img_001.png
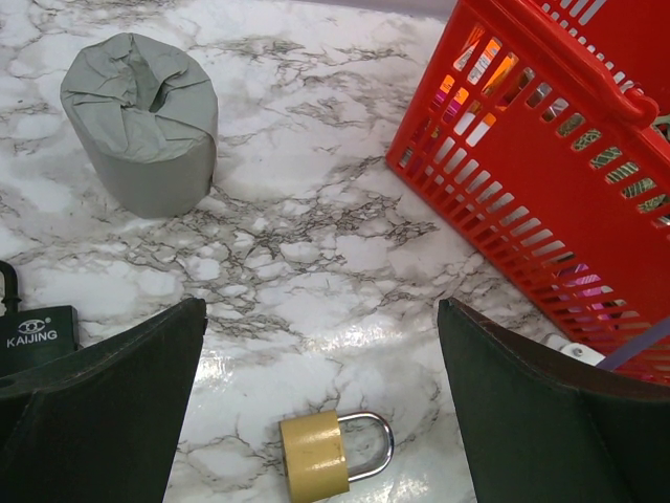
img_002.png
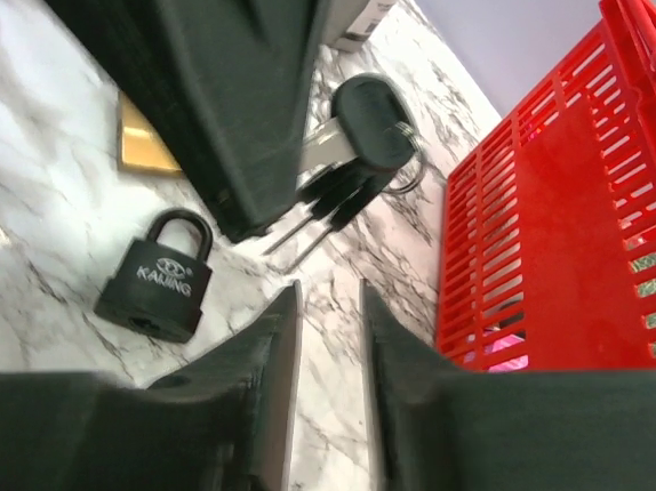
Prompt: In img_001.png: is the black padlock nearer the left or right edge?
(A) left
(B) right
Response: A

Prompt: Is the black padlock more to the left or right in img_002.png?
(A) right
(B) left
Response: B

